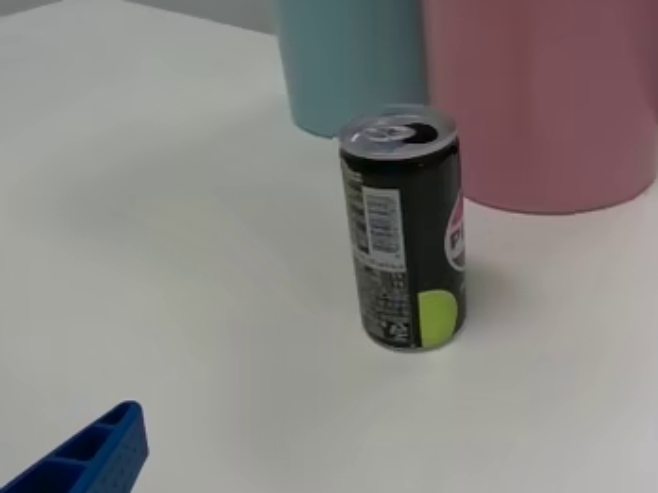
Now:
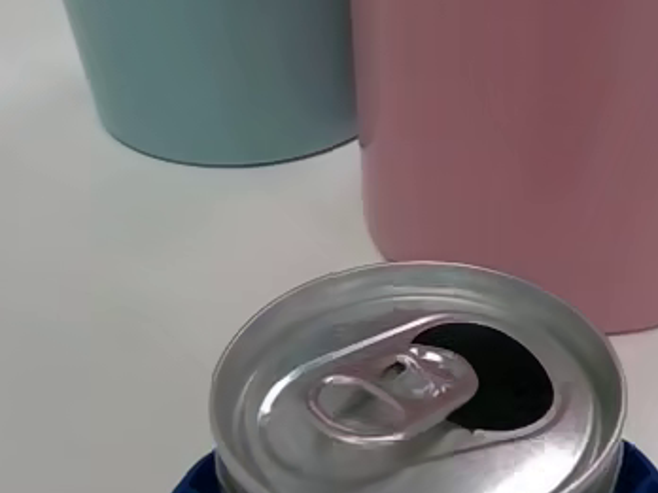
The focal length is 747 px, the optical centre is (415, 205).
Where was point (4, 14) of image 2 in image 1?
[236, 65]
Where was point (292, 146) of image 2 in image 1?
hidden
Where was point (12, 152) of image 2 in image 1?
[244, 132]
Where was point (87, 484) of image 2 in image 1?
[284, 254]
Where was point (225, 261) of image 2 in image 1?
hidden
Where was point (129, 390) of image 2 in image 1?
[304, 225]
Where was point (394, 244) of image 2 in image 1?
hidden
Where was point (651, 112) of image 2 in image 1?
[551, 83]
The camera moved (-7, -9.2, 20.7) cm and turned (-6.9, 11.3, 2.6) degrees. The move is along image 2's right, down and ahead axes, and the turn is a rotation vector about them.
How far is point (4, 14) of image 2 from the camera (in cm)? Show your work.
In image 1: (236, 65)
Lens distortion: too large to triangulate
Estimated depth ≈ 44.3 cm
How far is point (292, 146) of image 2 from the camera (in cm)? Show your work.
In image 1: hidden, so can't triangulate
Estimated depth ≈ 31.7 cm
